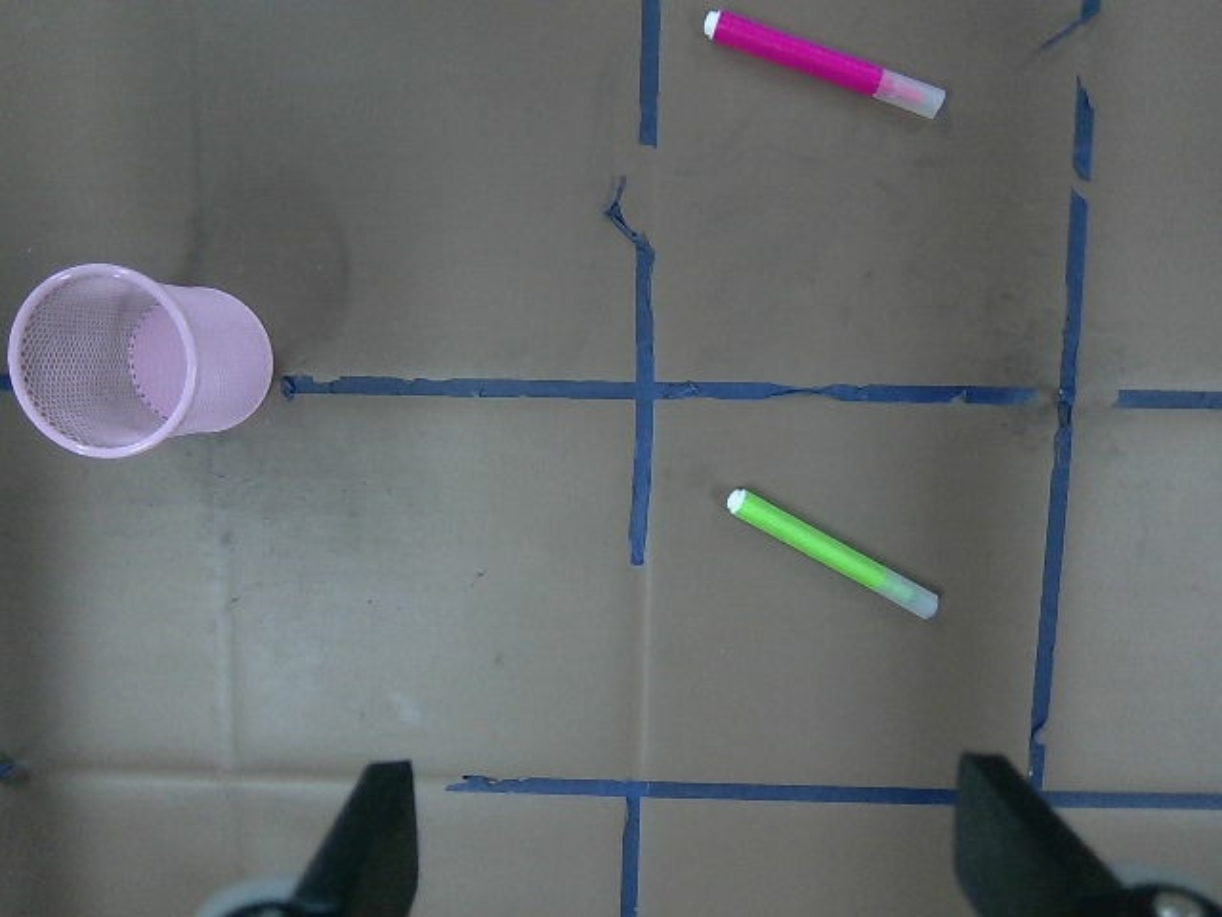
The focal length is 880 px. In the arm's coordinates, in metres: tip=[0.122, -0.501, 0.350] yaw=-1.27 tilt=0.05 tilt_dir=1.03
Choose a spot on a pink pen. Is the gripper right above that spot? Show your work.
Pink pen: at (821, 63)
Where the gripper would land: (657, 523)
Gap right in the picture ≈ 0.091 m
Gap up in the picture ≈ 0.249 m
Picture right, in the arm's axes = (cos(yaw), sin(yaw)) = (cos(-1.27), sin(-1.27)) = (0.296, -0.955)
Picture up, in the arm's axes = (-sin(yaw), cos(yaw)) = (0.955, 0.296)
Move = gap right × picture right + gap up × picture up = 0.091 × (0.296, -0.955) + 0.249 × (0.955, 0.296) = (0.265, -0.013) m
Goal = tip + move = (0.122, -0.501) + (0.265, -0.013) = (0.387, -0.514) m
Distance to move = √(0.265² + (-0.013)²) = 0.265 m
Lined up (within 0.02 m)? 0.265 ≥ 0.02, so no
